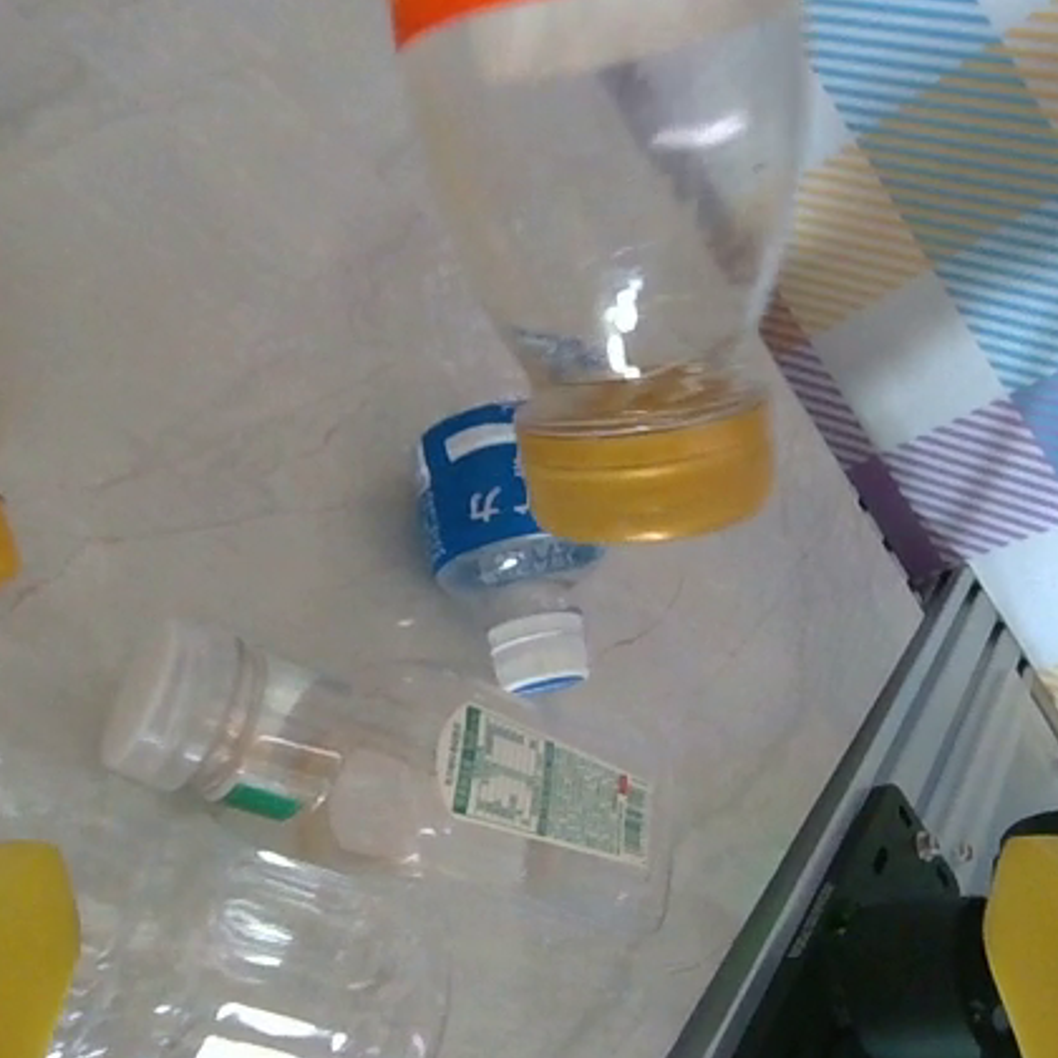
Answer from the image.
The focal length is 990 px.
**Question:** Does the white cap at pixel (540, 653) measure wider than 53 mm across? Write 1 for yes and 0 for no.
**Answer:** 0

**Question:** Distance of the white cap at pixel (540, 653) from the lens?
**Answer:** 313 mm

